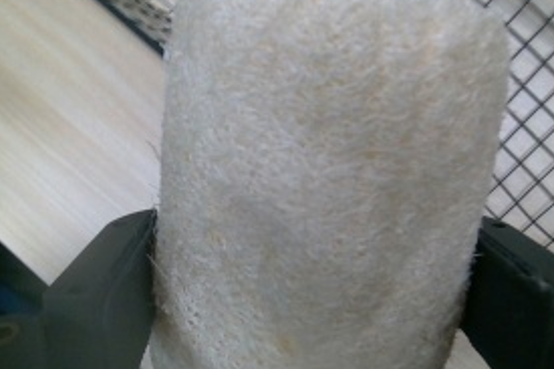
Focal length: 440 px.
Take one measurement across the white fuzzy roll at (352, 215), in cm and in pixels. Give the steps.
Physical size ~ 5.4 cm
Edge pixels: (161, 197), (476, 227)
Size in the image = sqrt((476 - 161)**2 + (227 - 197)**2) = 316 px
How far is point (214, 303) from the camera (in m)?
0.076
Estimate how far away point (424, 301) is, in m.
0.075
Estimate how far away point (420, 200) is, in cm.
6.7
